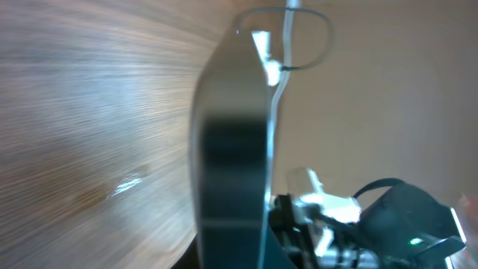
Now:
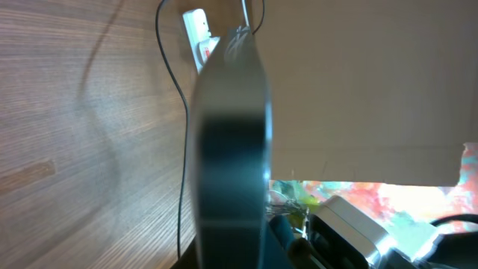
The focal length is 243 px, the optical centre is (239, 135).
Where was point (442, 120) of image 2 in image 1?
[448, 169]
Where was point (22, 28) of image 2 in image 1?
[157, 37]
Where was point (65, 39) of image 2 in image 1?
[179, 49]
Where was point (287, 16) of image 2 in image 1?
[324, 46]
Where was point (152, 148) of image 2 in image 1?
hidden
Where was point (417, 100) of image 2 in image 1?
[429, 147]
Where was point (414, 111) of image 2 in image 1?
[424, 156]
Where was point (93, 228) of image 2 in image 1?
[162, 231]
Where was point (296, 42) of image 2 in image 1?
[328, 72]
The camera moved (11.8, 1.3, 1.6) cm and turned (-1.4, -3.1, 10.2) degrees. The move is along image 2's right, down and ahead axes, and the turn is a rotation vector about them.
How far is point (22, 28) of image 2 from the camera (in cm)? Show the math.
In image 1: (157, 37)
Lens distortion: small
With the camera's turn undone = (157, 37) rotated by (1.4, 3.1, -10.2) degrees = (154, 47)
Disparity in x = 154 - 22 = 132 px
Pixels from centre = 154 - 239 = -85 px
Depth = (focal length · move right - pixels from centre · move ahead) / disparity = (243 · 11.8 - (-85) · 1.6) / 132 = (2867.4 - (-136)) / 132 = 3003.4 / 132 = 22.8 cm
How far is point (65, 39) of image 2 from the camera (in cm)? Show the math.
In image 1: (179, 49)
Lens distortion: small
With the camera's turn undone = (179, 49) rotated by (1.4, 3.1, -10.2) degrees = (178, 54)
Disparity in x = 178 - 65 = 113 px
Pixels from centre = 178 - 239 = -61 px
Depth = (focal length · move right - pixels from centre · move ahead) / disparity = (243 · 11.8 - (-61) · 1.6) / 113 = (2867.4 - (-97.6)) / 113 = 2965 / 113 = 26.2 cm
